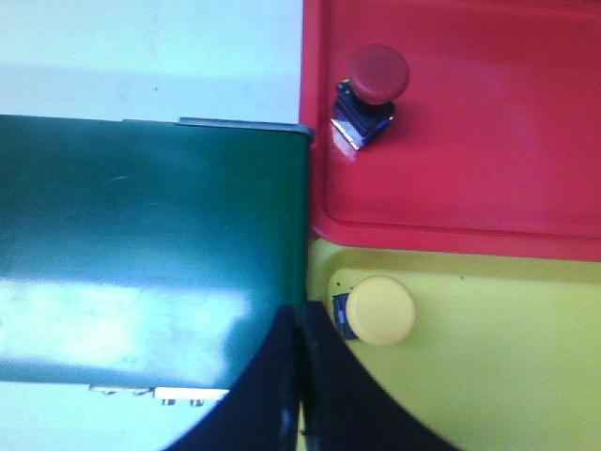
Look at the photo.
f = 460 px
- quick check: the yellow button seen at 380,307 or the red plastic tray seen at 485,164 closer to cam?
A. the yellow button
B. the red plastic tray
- A.
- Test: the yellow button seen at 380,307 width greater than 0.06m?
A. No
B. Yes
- A.
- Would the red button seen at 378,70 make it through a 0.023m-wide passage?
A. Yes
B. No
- B.
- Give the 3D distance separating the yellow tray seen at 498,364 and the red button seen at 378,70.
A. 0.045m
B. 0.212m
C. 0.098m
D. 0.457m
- B.
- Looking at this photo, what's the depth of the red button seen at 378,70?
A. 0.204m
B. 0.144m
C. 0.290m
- C.
